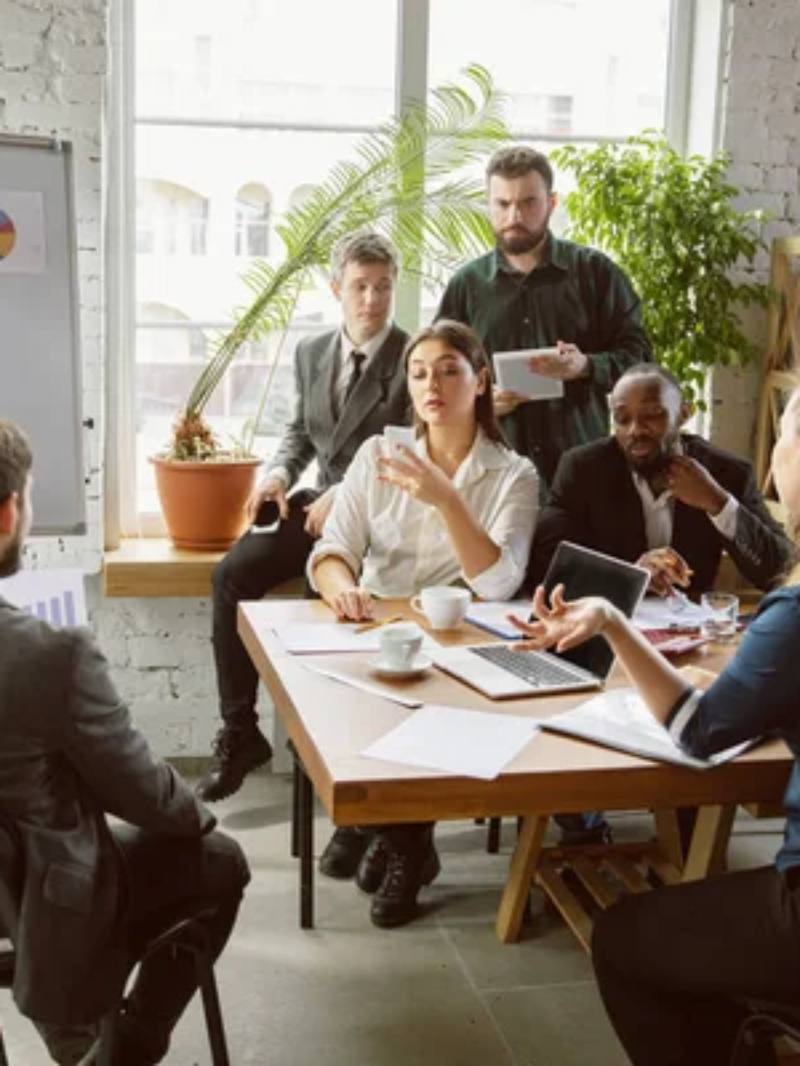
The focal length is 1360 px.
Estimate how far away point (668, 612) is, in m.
2.811
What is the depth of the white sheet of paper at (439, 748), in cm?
204.6
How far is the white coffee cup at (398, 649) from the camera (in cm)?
237.1
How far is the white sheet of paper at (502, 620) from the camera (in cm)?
279.4
